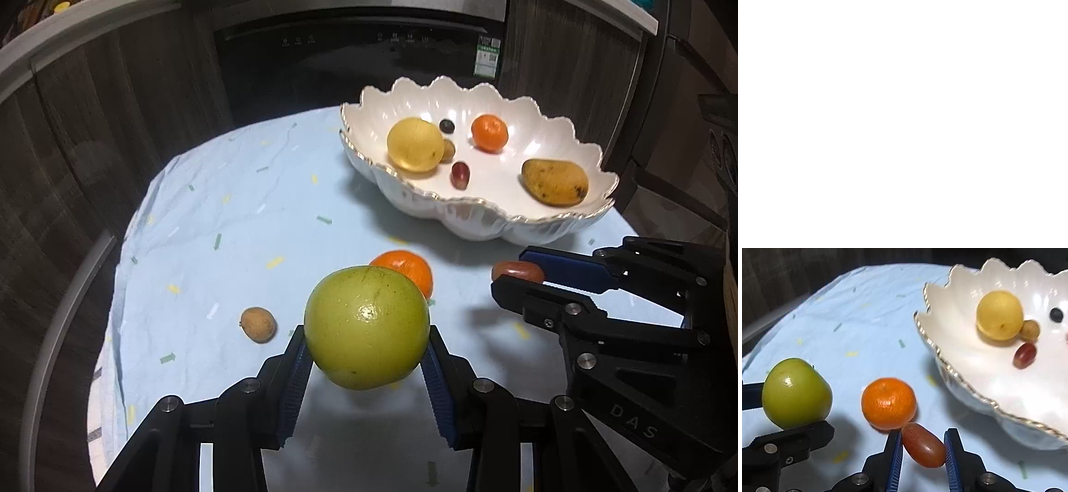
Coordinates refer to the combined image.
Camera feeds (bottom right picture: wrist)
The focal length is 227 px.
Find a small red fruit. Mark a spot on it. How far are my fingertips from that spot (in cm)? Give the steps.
Where the fingertips would meet: at (924, 439), depth ≈ 12.9 cm
Small red fruit: at (923, 445), depth ≈ 11.5 cm
Ahead = object depth - fingertip depth = 11.5 - 12.9 = -1.4 cm
Right of the fingertips ≈ -0.1 cm
Down from the fingertips ≈ 0.0 cm
Straight-line distance = √(ahead² + right² + down²) = √((-1.4)² + (-0.1)² + 0.0²) = 1.4 cm
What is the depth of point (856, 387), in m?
0.22
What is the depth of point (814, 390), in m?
0.12
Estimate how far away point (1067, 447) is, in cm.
11.1
